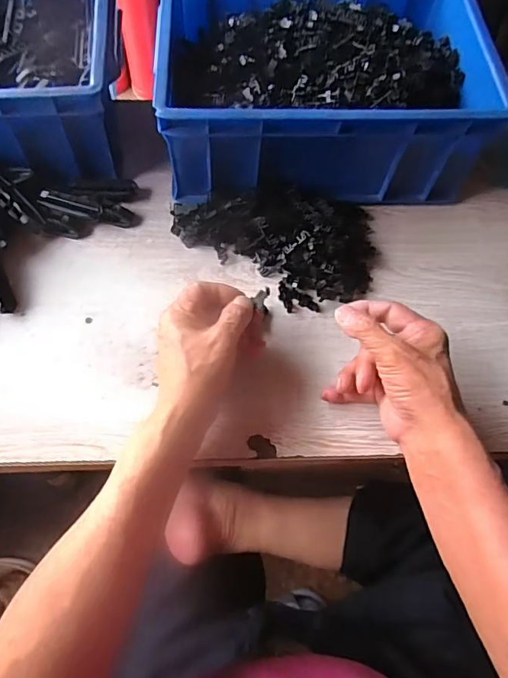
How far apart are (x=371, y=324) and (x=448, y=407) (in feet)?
0.275

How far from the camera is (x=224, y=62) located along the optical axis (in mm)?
510

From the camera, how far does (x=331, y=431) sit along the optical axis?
0.429 meters

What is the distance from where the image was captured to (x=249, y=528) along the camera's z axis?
0.551 metres

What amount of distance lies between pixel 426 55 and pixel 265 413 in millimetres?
420

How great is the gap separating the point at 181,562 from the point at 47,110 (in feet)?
1.575

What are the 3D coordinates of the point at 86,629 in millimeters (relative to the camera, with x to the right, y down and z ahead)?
(-113, 195, 315)

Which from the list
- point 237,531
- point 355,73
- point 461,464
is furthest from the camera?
point 237,531

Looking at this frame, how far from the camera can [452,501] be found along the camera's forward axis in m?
0.338

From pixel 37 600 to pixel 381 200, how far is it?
49.6 centimetres

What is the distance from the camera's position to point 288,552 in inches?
21.74

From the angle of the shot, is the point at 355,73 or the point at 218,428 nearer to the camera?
the point at 218,428

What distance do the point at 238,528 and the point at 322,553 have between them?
10.5 cm

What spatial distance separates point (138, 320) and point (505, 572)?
36.1 centimetres

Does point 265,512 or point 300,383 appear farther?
point 265,512

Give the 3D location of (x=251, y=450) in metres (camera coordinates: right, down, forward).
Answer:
(-0.003, 0.098, 0.415)

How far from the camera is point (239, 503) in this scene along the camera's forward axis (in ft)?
1.860

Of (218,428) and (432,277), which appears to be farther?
(432,277)

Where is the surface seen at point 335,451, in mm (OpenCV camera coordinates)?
(73, 100, 422)

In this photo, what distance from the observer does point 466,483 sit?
333 millimetres

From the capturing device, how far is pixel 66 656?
303 millimetres

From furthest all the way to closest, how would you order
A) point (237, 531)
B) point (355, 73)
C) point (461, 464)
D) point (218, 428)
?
point (237, 531) > point (355, 73) > point (218, 428) > point (461, 464)

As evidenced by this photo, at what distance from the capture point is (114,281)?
481 mm
